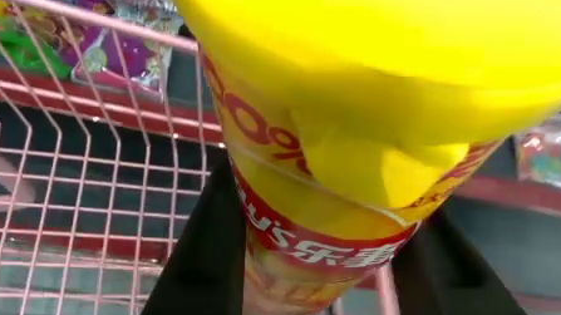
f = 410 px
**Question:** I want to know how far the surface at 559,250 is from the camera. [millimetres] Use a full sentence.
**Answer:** The distance between the lens and the surface at 559,250 is 1106 millimeters.

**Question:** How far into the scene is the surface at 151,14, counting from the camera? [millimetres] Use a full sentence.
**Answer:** Relative to the camera, the surface at 151,14 sits at a depth of 535 millimeters.

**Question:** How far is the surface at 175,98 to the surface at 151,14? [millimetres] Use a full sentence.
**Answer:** The Euclidean distance from the surface at 175,98 to the surface at 151,14 measures 117 millimeters.

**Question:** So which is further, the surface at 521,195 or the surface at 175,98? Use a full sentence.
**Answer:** Of the surface at 521,195 and the surface at 175,98, the one farther from the camera is the surface at 521,195.

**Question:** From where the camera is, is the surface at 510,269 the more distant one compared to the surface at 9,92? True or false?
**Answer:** true

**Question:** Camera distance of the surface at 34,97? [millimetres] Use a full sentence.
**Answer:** As far as I can tell, the surface at 34,97 is 443 millimeters from the camera.

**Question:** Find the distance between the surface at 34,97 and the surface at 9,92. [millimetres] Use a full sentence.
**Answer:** Measured in 3D, the distance from the surface at 34,97 to the surface at 9,92 is 29 millimeters.

